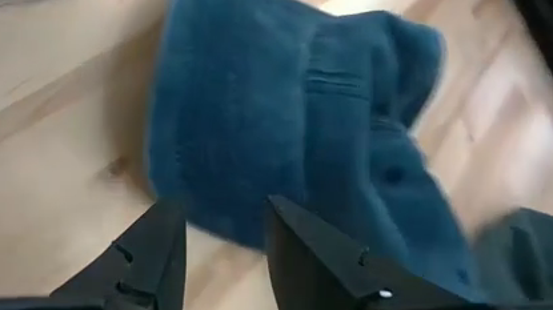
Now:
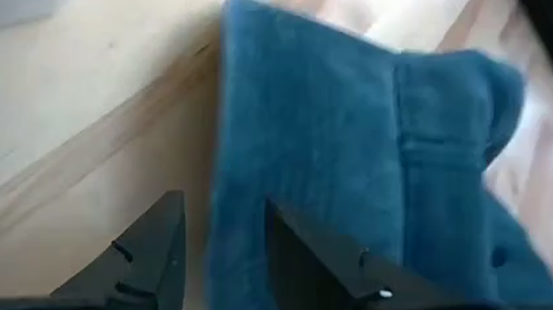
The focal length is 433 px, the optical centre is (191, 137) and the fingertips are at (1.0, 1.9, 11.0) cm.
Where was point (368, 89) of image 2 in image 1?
[286, 35]
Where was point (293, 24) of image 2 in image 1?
out of view
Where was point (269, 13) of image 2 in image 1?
out of view
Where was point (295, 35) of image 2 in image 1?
out of view
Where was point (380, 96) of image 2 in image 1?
[295, 41]
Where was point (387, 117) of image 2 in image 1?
[298, 56]
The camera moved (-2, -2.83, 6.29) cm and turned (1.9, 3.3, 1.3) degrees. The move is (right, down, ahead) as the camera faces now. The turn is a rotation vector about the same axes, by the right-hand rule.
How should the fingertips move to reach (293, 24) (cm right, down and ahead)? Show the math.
Match in image 1: out of view, so can't triangulate
Depth by eye ≈ 15.6 cm
Right of the camera = (x − centre x) × depth / focal length = (293 − 191) × 15.6 / 433 = 3.7 cm
Down from the camera = (y − centre y) × depth / focal length = (24 − 137) × 15.6 / 433 = -4.1 cm
Offset = (right, down, depth) − fingertips = (3.7, -4.1, 15.6) − (1.0, 1.9, 11.0) = (2.7, -6.0, 4.6) cm
Between the fingers? no
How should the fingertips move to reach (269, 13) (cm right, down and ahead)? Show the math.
Match in image 1: out of view, so can't triangulate
Depth by eye ≈ 15.6 cm
Right of the camera = (x − centre x) × depth / focal length = (269 − 191) × 15.6 / 433 = 2.8 cm
Down from the camera = (y − centre y) × depth / focal length = (13 − 137) × 15.6 / 433 = -4.5 cm
Offset = (right, down, depth) − fingertips = (2.8, -4.5, 15.6) − (1.0, 1.9, 11.0) = (1.8, -6.4, 4.6) cm
Between the fingers? no
